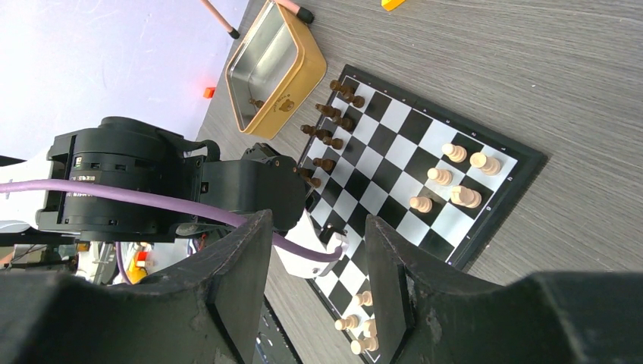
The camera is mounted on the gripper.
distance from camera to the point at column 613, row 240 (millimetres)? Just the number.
243
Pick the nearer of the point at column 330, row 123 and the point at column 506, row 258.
point at column 506, row 258
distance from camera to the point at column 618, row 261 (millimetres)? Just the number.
240
